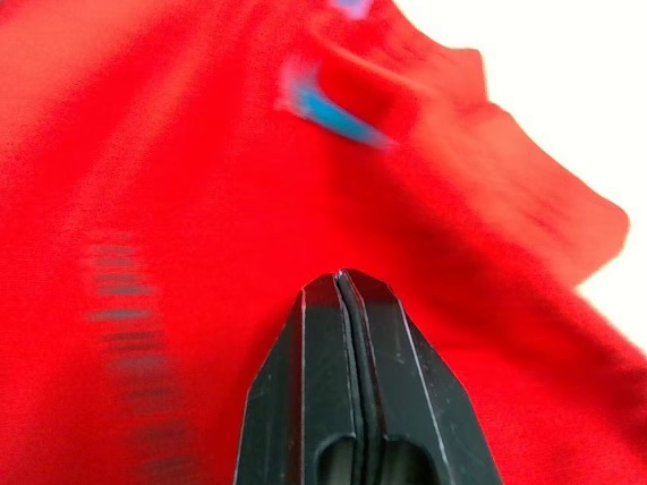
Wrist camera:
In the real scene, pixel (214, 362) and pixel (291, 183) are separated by 4.8 cm, point to point.
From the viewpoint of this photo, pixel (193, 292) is 9.3 cm away.
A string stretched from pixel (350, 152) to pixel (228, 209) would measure 3.4 cm.
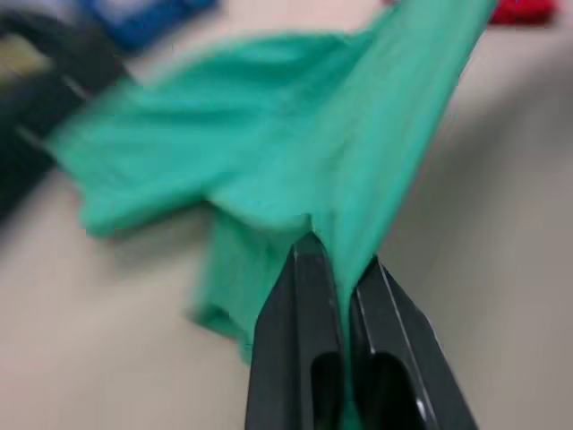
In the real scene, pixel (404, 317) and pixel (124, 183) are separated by 26.0 cm, point to point.
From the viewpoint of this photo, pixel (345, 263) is 7.4 cm away.
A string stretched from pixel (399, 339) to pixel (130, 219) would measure 24.7 cm.
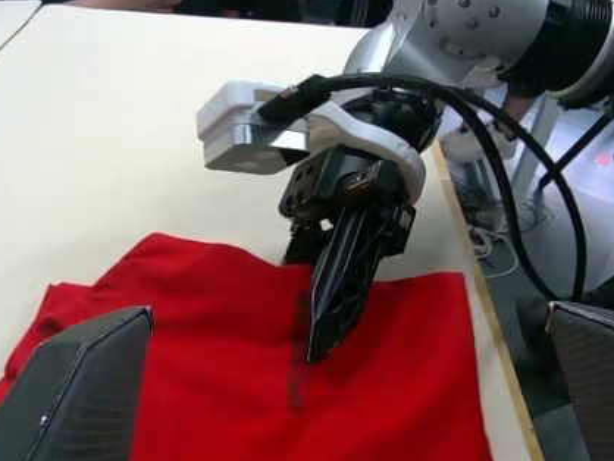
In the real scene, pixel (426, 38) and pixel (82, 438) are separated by 28.0 cm, point to point.
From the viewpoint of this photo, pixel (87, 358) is 7.1 cm away.
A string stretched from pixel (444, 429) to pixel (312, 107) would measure 15.0 cm.
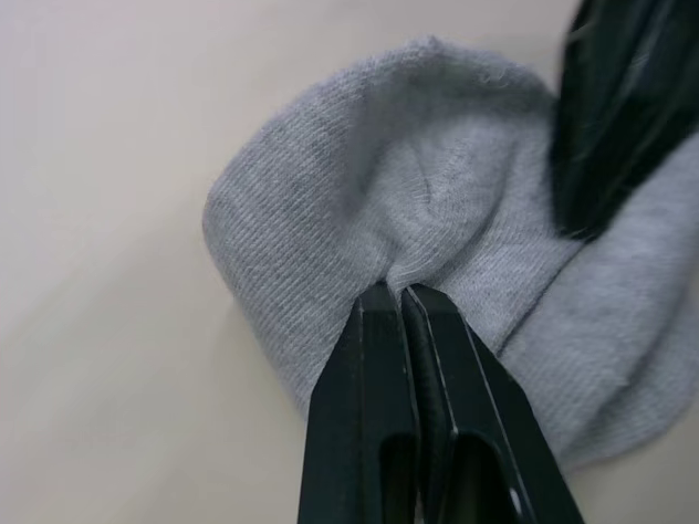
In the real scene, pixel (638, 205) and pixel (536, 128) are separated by 3.0 cm, point to point.
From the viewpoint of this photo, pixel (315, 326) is 9.1 cm away.
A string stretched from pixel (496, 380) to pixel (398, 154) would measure 5.9 cm.
